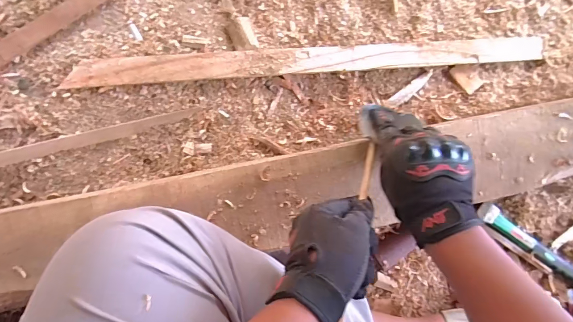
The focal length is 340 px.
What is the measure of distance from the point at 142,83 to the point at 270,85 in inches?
7.03

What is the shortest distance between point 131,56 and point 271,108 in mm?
204

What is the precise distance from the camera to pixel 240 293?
1.117ft

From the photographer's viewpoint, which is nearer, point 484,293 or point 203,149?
point 484,293

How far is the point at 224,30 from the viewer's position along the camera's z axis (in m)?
0.496

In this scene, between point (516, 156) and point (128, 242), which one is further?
point (516, 156)

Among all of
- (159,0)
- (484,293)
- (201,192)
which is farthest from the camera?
(159,0)

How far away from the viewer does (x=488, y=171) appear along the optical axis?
502 millimetres

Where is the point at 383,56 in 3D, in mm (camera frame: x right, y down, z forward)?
(145, -157, 526)

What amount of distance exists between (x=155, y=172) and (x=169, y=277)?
0.227 m

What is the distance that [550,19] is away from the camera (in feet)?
1.971

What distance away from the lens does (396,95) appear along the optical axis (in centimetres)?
54.6

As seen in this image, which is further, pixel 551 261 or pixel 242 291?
pixel 551 261

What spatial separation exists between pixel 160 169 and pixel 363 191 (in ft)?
0.924

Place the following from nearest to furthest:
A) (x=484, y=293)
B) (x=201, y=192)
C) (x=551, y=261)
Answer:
(x=484, y=293) < (x=201, y=192) < (x=551, y=261)

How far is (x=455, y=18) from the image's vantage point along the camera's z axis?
1.866ft

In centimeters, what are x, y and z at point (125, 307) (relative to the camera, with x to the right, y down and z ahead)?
(-12.7, 11.5, 26.4)

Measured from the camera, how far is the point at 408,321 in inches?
20.53

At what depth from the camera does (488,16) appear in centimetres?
58.1

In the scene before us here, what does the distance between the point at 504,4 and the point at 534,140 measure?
24.0cm

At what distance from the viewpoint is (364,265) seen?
31.0 cm

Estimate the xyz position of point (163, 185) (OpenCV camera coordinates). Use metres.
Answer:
(-0.150, 0.029, 0.414)

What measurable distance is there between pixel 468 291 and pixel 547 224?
0.340 metres
